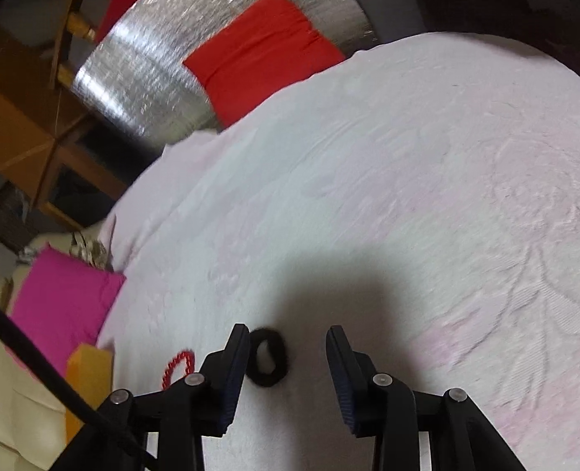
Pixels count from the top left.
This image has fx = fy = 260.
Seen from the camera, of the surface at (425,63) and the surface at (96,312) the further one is the surface at (96,312).
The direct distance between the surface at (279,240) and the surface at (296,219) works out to 3cm.
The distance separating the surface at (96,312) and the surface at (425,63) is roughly 83cm.
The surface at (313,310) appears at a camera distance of 18cm.
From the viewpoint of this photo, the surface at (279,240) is 25cm away.
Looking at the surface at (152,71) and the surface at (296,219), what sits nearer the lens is the surface at (296,219).
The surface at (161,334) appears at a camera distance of 29cm.
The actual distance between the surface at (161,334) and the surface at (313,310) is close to 23cm.
